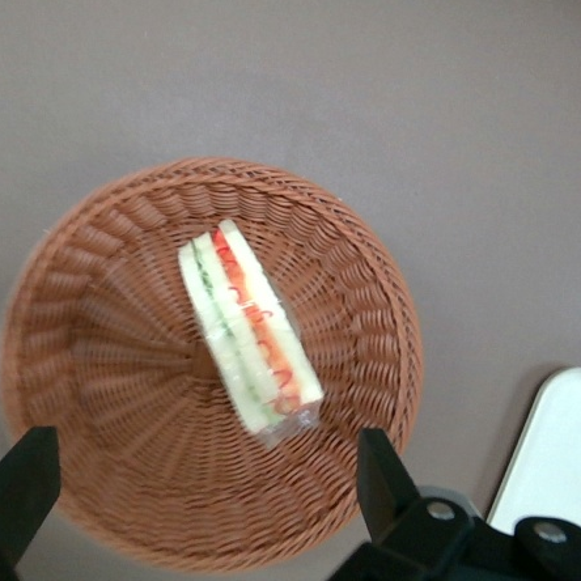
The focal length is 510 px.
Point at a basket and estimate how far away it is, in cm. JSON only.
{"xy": [107, 364], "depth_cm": 38.8}
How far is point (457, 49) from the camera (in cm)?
39.7
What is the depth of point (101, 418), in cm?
39.0
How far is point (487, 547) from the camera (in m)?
0.10
